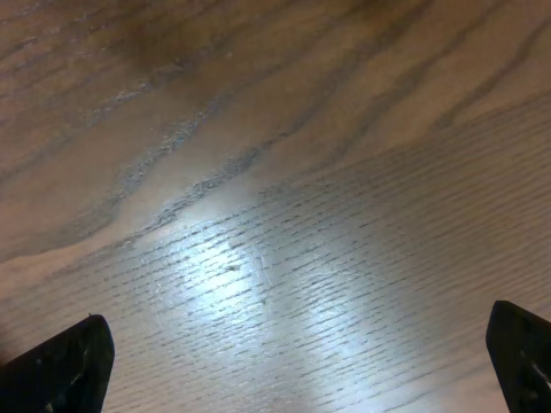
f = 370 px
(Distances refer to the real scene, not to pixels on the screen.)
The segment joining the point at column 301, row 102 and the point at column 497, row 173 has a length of 4 inches.
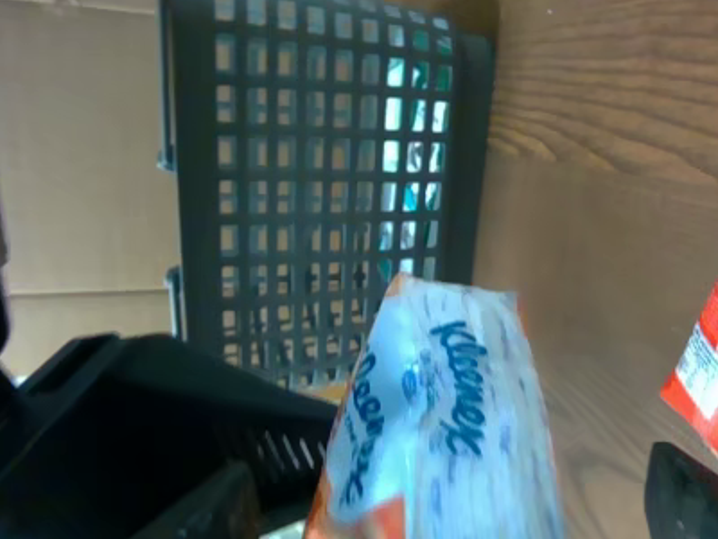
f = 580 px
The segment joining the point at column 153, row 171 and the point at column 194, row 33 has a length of 20 inches.
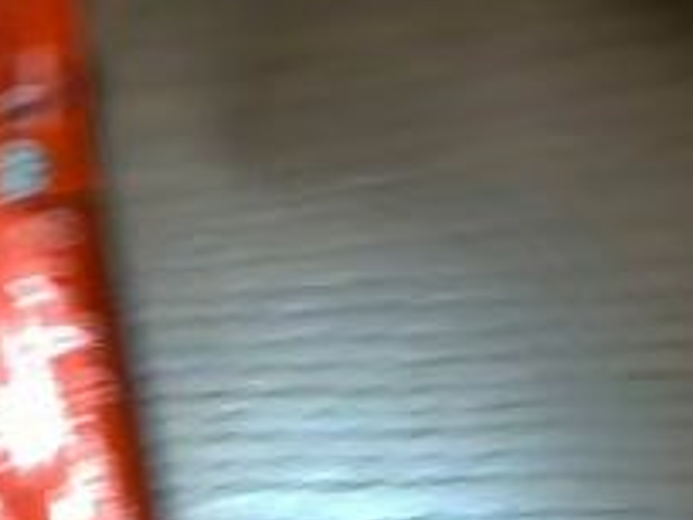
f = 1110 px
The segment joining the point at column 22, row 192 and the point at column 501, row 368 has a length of 3 inches.
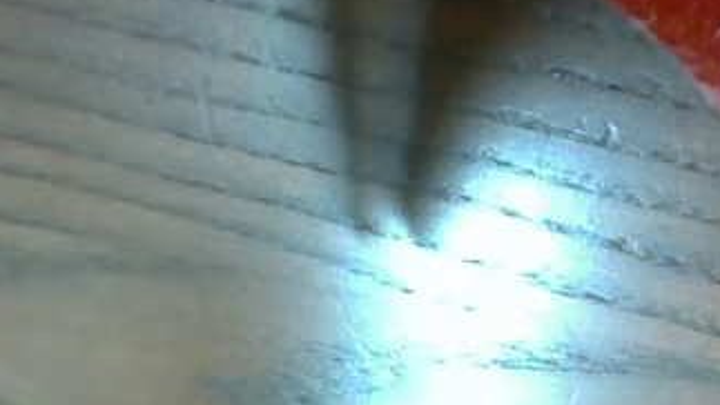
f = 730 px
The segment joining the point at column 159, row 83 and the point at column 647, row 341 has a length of 3 inches.
